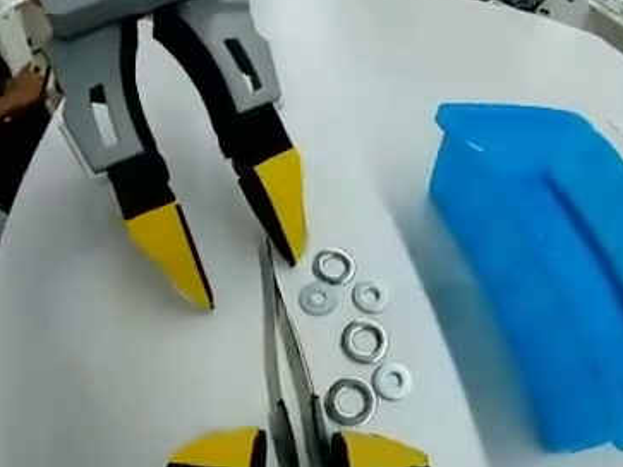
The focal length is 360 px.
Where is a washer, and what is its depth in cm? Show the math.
Location: (354, 340)
Edges: (342, 342), (388, 342)
Size in the image = 388 - 342 = 46 px
Physical size ≈ 1.9 cm
Distance from the camera = focal length * physical size / size in the image = 360 * 1.9 / 46 = 14.9 cm
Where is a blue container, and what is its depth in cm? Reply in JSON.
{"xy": [577, 270], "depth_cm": 16.0}
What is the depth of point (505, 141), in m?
0.174
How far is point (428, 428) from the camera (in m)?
0.123
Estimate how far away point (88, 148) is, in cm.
11.2
